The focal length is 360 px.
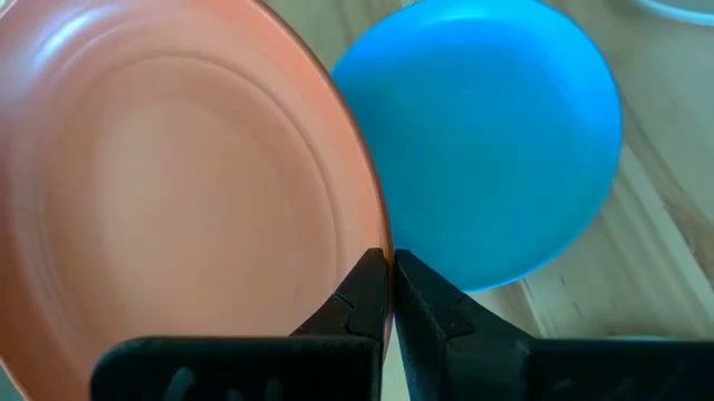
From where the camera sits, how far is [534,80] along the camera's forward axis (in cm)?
23.2

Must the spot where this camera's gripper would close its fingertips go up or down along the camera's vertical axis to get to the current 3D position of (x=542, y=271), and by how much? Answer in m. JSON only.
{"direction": "down", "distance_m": 0.023}

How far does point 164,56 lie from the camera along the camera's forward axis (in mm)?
131

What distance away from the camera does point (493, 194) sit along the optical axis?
0.772 feet

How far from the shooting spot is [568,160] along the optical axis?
0.213 meters

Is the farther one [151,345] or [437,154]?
[437,154]

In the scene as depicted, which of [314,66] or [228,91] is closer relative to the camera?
[314,66]

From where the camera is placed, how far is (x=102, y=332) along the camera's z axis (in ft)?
0.520

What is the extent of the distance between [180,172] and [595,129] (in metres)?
0.214

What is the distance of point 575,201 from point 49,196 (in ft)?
0.858

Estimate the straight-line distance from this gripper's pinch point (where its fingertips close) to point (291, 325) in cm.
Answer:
4.9

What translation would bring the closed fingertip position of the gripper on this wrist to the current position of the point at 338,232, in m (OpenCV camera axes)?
(-0.017, -0.010, 0.011)

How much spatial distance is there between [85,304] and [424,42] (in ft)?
0.855

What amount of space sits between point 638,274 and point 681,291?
2.0 cm

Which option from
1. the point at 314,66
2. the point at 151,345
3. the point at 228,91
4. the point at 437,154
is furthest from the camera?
the point at 437,154

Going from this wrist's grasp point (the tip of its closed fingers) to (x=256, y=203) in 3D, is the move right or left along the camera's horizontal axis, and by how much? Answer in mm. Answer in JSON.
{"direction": "left", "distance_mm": 48}

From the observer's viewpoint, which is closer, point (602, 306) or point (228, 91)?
point (228, 91)

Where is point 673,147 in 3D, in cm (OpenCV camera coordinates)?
(17.9, -3.2, 20.3)

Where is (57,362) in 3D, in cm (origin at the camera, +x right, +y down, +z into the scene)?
(-13.2, 7.0, 15.6)

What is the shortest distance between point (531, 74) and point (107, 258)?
0.258 m

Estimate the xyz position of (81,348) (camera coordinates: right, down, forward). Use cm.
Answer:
(-12.4, 6.4, 15.9)

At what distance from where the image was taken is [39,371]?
0.153 meters

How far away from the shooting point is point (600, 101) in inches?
7.84

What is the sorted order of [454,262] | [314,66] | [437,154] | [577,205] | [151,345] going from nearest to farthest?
1. [151,345]
2. [314,66]
3. [577,205]
4. [454,262]
5. [437,154]

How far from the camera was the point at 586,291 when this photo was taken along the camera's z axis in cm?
21.2

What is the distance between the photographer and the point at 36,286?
159 millimetres

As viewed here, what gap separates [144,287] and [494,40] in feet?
0.833
